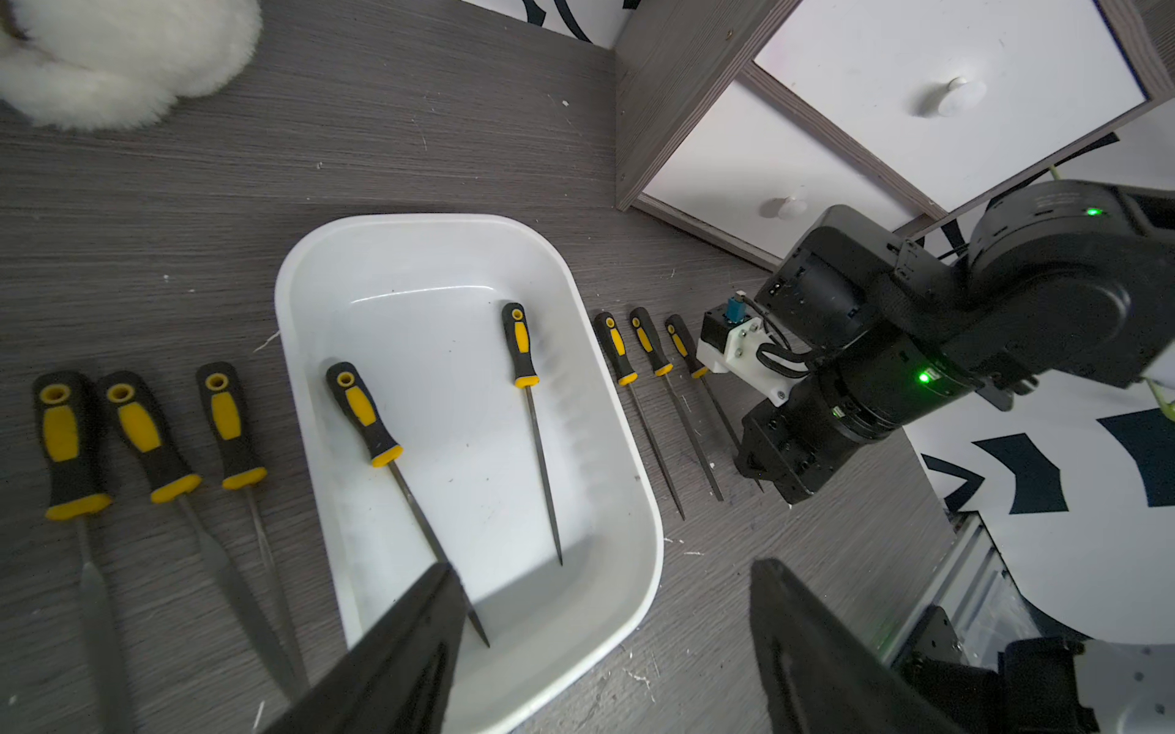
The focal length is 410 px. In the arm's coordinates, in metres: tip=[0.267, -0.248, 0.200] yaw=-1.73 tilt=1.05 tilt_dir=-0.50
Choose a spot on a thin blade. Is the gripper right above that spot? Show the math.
Thin blade: pixel (528, 388)
Spot straight below the gripper: (437, 585)
Offset right in the picture ~ 0.040 m
Offset up in the picture ~ 0.120 m
Picture right, in the arm's axes = (cos(yaw), sin(yaw)) = (cos(-1.73), sin(-1.73)) = (-0.159, -0.987)
Picture up, in the arm's axes = (-sin(yaw), cos(yaw)) = (0.987, -0.159)
Move = offset right * picture right + offset up * picture up = 0.040 * (-0.159, -0.987) + 0.120 * (0.987, -0.159) = (0.112, -0.059) m
New position = tip + move = (0.267, -0.248) + (0.112, -0.059) = (0.379, -0.307) m
Length of the move = sqrt(0.112**2 + (-0.059)**2) = 0.127 m
Lined up (within 0.02 m)? 0.127 >= 0.02, so no
